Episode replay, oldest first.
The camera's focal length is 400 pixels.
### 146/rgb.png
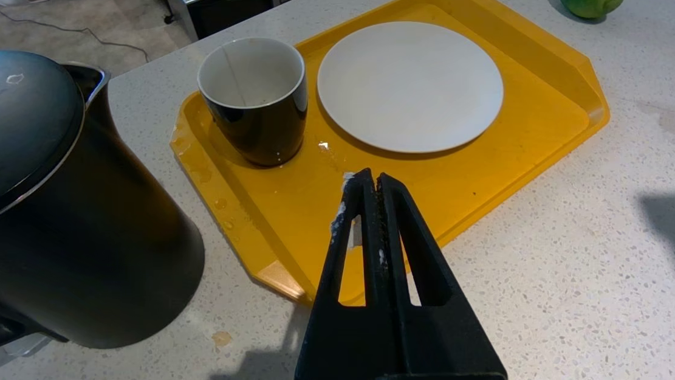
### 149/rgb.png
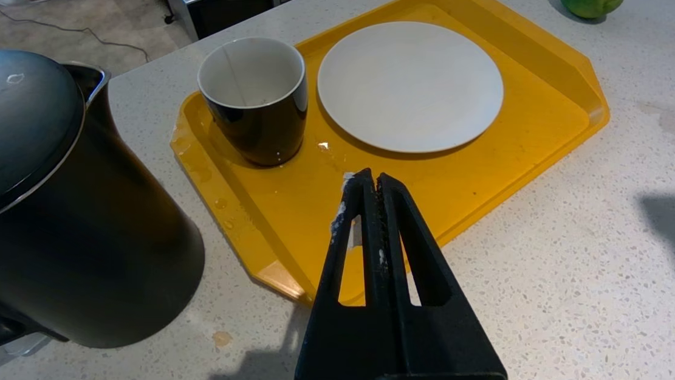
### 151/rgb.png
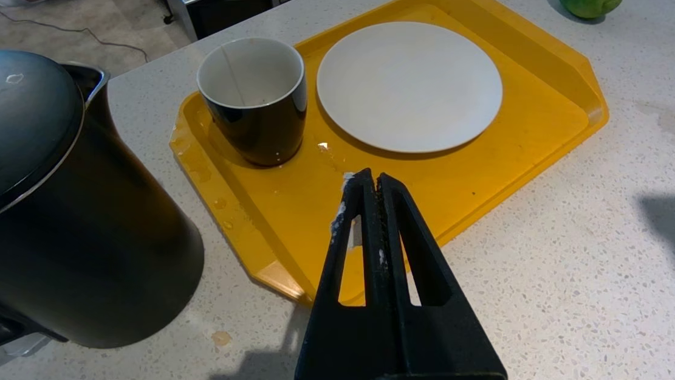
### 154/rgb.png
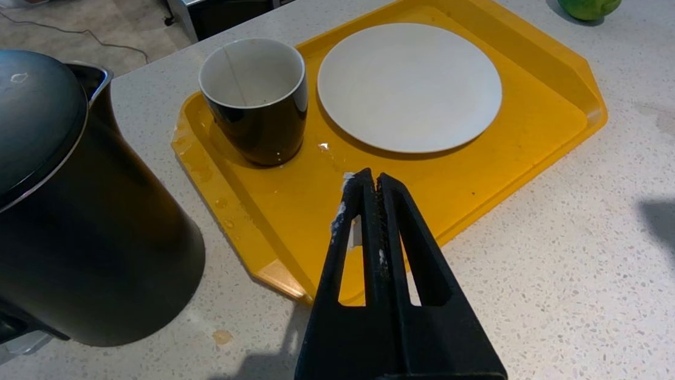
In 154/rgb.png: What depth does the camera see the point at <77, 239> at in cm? 21.6 cm.
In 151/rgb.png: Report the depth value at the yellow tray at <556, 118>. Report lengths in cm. 43.5 cm.
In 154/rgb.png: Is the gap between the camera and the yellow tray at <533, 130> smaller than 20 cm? Nope.
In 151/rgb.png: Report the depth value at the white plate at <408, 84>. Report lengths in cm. 45.5 cm.
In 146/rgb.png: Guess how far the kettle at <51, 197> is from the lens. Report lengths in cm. 18.9 cm.
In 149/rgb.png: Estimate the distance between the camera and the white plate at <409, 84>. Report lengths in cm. 45.4 cm.
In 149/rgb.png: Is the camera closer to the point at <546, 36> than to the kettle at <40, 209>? Nope.
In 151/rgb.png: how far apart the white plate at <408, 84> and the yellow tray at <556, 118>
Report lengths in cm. 16.9 cm.
